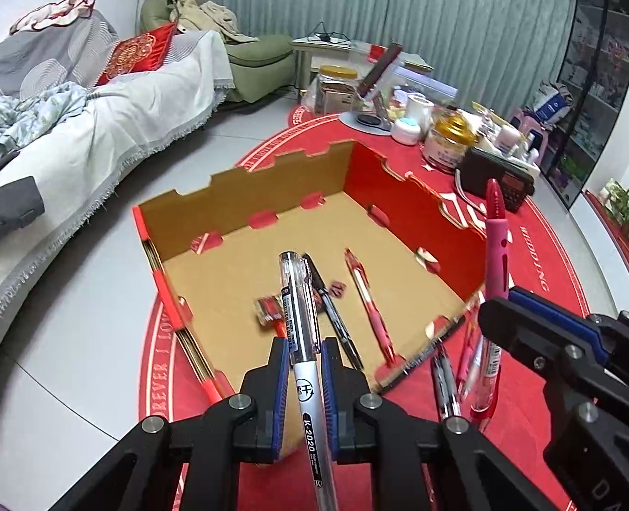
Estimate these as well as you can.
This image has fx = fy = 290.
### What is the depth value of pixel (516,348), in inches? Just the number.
3.1

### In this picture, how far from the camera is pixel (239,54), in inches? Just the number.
51.1

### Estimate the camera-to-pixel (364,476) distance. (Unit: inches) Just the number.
7.0

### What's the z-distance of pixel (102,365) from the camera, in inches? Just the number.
22.5

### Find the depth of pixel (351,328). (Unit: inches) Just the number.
10.6

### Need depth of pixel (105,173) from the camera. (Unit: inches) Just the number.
28.4

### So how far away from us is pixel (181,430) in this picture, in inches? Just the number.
2.5

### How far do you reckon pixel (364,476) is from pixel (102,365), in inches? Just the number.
29.2

